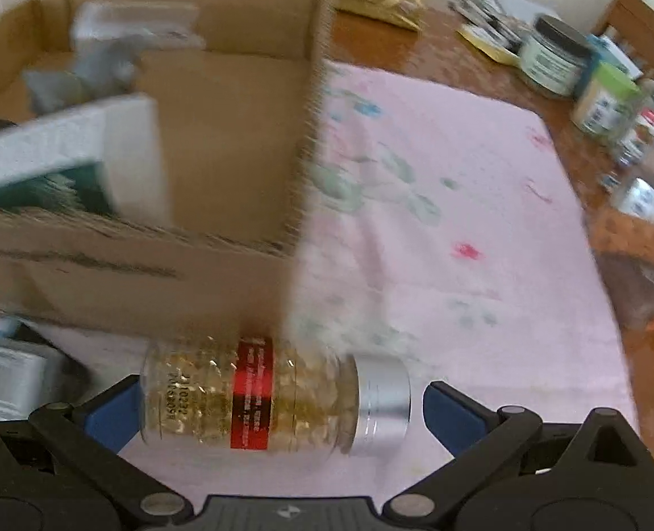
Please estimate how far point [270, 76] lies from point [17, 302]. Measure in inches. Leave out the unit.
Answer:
9
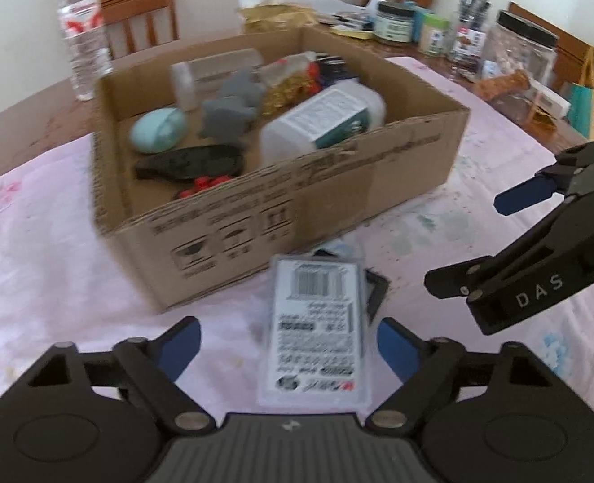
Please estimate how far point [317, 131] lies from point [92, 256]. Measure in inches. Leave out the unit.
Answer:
7
